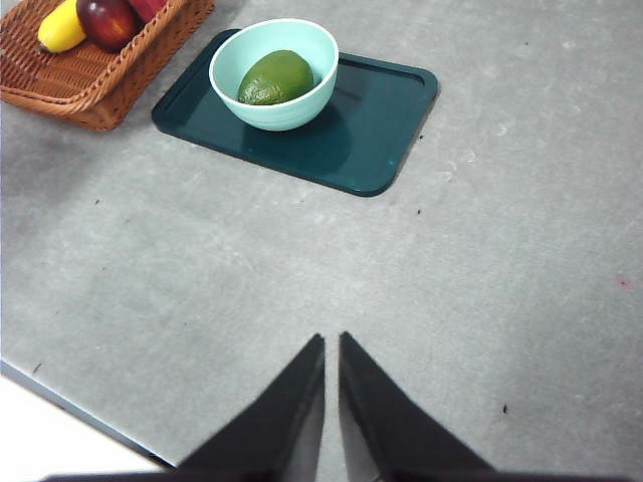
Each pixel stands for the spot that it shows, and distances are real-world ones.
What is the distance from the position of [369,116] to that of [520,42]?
18.7 cm

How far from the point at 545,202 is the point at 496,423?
18.5cm

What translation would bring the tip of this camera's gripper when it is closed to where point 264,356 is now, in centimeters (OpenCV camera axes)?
(-4.9, 5.8, 21.4)

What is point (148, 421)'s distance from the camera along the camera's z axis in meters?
0.324

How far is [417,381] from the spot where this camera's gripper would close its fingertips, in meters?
0.214

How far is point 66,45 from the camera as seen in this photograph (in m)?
0.522

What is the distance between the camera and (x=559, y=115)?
1.391 feet

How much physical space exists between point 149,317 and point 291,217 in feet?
0.469

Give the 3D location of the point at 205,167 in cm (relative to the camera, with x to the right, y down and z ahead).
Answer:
(-12.1, -7.1, 44.1)

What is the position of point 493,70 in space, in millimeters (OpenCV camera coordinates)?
(167, -172, 463)

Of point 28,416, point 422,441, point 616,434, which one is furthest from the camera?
point 28,416

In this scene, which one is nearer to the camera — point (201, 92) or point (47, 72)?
point (201, 92)

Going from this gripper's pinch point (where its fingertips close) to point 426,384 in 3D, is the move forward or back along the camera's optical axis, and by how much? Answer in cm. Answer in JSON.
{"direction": "forward", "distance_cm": 19.1}

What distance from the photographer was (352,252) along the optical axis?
375 mm

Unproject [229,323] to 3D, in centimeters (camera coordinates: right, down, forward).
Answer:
(-7.8, 6.6, 35.5)

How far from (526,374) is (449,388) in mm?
53

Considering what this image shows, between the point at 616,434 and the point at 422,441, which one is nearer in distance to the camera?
the point at 422,441

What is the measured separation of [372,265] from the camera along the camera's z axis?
367 millimetres

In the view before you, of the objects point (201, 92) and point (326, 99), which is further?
point (201, 92)

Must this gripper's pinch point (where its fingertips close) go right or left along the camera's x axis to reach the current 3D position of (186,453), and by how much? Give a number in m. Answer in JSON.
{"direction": "left", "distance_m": 0.098}

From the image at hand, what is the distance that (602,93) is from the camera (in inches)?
16.99

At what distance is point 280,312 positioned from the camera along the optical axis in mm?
355

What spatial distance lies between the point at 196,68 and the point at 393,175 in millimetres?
269

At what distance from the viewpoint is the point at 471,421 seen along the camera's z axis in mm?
300

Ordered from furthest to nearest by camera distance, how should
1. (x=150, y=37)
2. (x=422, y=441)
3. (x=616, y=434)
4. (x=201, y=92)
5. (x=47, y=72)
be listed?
(x=47, y=72) → (x=201, y=92) → (x=150, y=37) → (x=616, y=434) → (x=422, y=441)

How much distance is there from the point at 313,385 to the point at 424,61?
0.458m

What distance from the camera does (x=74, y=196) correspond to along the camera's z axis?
1.444ft
